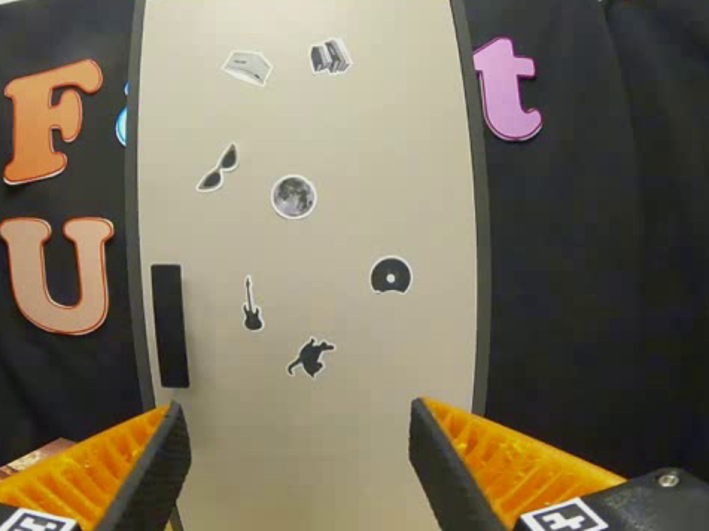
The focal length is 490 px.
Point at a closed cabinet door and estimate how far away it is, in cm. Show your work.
Pixel: (310, 277)
Edges: (141, 264), (486, 259)
Apparent span = √((486 − 141)² + (264 − 259)²) = 345 px
Physical span ≈ 35.5 cm
Distance from the camera = focal length × physical span / apparent span = 490 × 35.5 / 345 = 50.4 cm
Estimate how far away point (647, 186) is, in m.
0.949
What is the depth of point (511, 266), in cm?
97.0
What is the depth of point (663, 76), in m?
0.887
